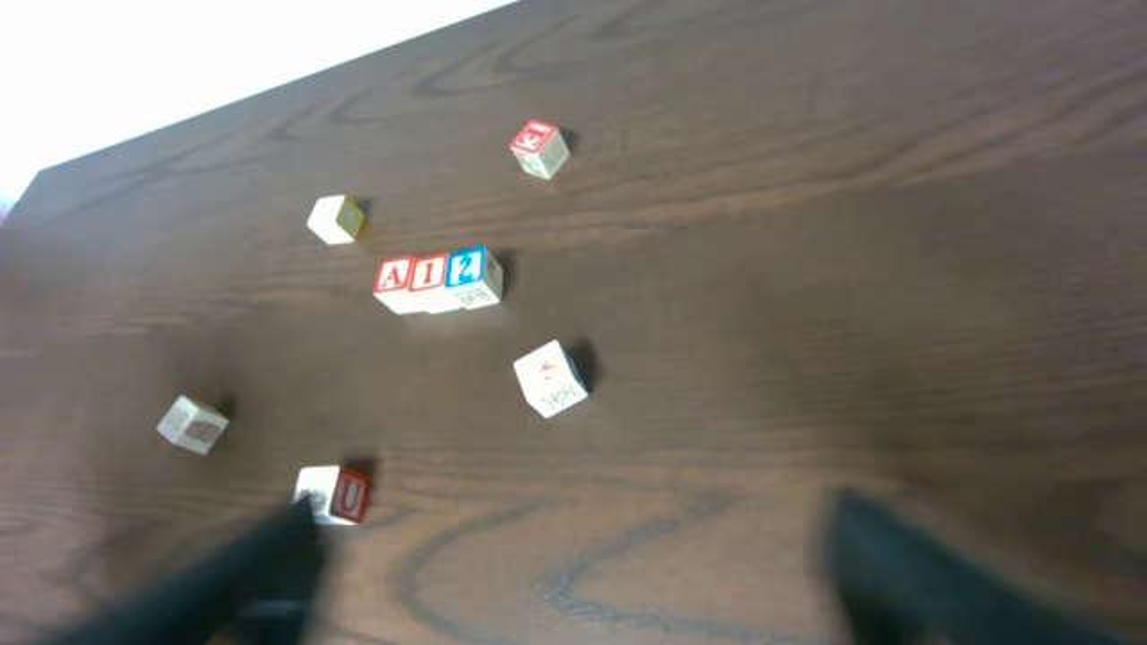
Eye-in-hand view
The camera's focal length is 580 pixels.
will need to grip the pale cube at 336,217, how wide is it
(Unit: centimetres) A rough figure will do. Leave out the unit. 4
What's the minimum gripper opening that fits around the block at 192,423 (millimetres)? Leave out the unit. 41
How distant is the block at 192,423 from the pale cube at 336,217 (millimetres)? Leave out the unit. 194
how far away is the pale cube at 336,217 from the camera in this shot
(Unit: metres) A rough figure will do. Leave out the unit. 0.49
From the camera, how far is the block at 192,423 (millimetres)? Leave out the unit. 431
